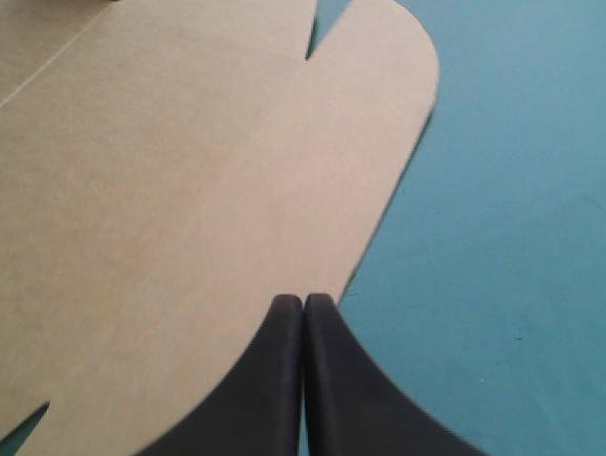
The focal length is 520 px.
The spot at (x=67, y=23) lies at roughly 377 millimetres from the camera.
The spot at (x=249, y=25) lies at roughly 397 millimetres from the camera.
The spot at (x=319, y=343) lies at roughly 96 millimetres from the camera.
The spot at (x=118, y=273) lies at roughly 268 millimetres from the camera.
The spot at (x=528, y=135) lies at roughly 351 millimetres from the camera.
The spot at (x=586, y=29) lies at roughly 424 millimetres from the camera.
